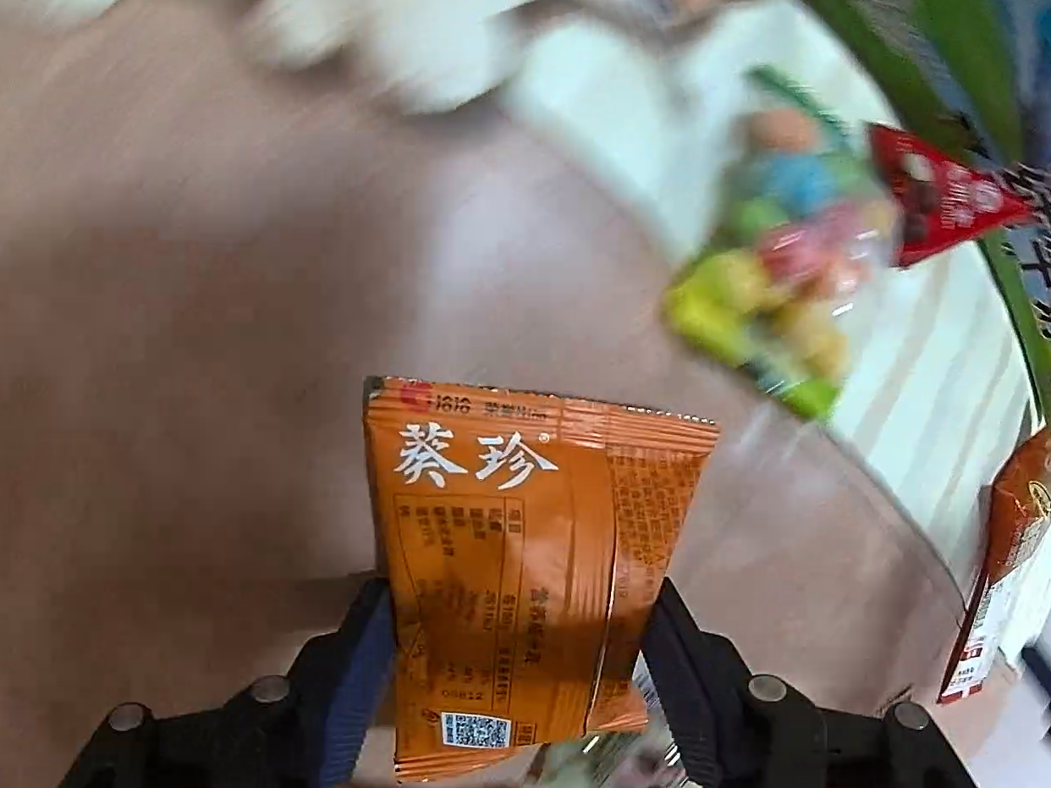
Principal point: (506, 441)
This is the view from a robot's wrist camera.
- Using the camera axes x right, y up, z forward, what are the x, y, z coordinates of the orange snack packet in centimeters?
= [0.3, -2.2, 10.0]
